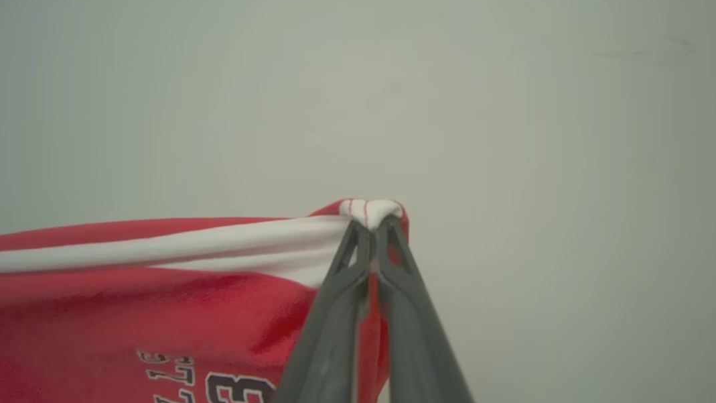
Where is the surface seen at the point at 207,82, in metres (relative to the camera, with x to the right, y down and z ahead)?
(-0.215, -0.170, 0.479)

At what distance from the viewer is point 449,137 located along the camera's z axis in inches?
15.57

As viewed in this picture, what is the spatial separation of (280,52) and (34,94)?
17.89 inches

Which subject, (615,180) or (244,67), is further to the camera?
(244,67)

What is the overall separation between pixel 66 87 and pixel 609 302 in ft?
2.73

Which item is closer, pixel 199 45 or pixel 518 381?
pixel 518 381

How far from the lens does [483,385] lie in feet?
1.26

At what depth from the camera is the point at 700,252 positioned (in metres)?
0.33

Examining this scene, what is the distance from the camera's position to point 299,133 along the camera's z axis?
44.9 centimetres

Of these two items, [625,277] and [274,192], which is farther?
[274,192]

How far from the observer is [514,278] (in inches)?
14.70

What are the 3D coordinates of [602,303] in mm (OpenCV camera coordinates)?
(275, 115, 349)

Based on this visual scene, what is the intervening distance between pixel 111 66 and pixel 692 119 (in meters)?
0.81

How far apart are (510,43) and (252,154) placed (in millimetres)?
373

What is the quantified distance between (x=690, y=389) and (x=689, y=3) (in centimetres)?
46.5

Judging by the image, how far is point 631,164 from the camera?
0.36 meters

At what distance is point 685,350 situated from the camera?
32.6 centimetres

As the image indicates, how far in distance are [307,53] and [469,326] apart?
405mm

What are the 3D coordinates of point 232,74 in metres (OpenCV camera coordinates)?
(-0.175, -0.178, 0.467)

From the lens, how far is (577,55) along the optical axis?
14.81 inches

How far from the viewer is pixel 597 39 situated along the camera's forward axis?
373mm
